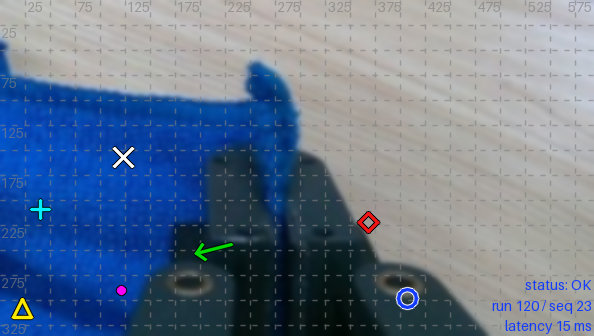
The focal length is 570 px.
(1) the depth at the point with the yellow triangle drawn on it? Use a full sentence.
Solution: The camera sees the point with the yellow triangle drawn on it at a depth of 9.7 cm.
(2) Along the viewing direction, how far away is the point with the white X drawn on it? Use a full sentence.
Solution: The image puts the point with the white X drawn on it at a depth of 9.8 cm.
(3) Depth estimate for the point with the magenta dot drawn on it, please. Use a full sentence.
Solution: The depth at the point with the magenta dot drawn on it is 9.4 cm.
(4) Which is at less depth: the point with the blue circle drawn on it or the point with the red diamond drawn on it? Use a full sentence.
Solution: Checking the point with the blue circle drawn on it against the point with the red diamond drawn on it, the one with less depth is the point with the blue circle drawn on it.
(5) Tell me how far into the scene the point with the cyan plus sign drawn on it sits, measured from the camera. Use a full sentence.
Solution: The depth of the point with the cyan plus sign drawn on it is 9.2 cm.
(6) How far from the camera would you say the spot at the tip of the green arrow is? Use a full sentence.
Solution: Measured from the camera, the spot at the tip of the green arrow is 8.0 cm away.
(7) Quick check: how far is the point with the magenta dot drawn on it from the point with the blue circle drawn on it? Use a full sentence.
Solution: The vector from the point with the magenta dot drawn on it to the point with the blue circle drawn on it has a length of 5.0 cm.
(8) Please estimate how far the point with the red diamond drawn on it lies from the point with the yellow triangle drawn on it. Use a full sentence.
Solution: The real-world distance between the point with the red diamond drawn on it and the point with the yellow triangle drawn on it is approximately 9.3 cm.
